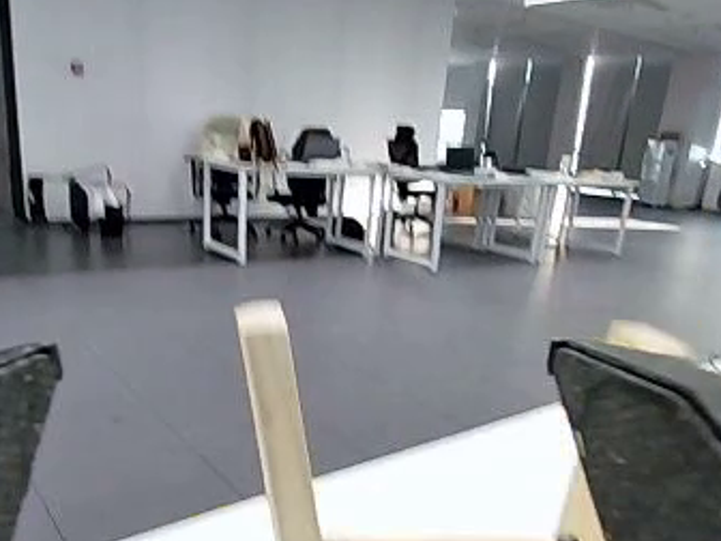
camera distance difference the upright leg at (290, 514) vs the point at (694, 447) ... 13.4 cm.
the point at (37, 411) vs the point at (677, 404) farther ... The point at (37, 411).
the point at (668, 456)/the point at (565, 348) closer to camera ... The point at (668, 456).
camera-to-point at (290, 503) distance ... 20.1 cm.
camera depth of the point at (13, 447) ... 8.5 cm.
